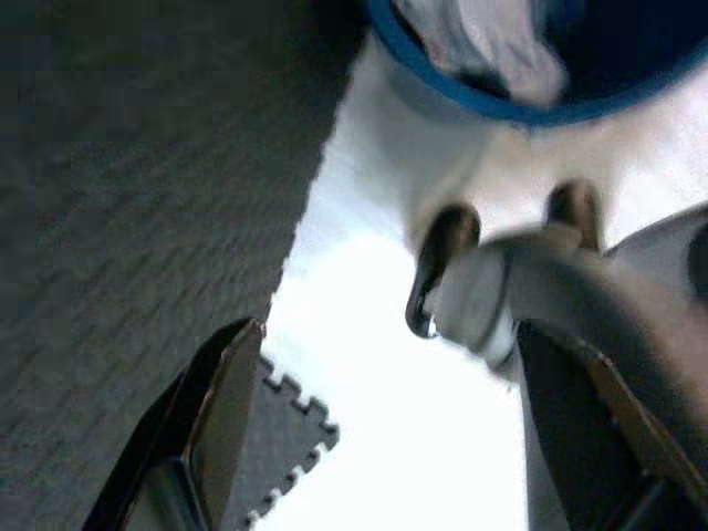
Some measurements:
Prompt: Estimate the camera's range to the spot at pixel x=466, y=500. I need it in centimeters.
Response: about 68.5 cm

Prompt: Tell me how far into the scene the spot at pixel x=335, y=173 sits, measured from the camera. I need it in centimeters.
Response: about 59.3 cm

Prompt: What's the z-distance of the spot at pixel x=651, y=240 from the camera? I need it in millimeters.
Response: about 319 mm

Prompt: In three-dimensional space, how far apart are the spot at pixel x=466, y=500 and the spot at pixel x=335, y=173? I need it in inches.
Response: about 20.7 in

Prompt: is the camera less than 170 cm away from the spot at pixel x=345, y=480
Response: yes

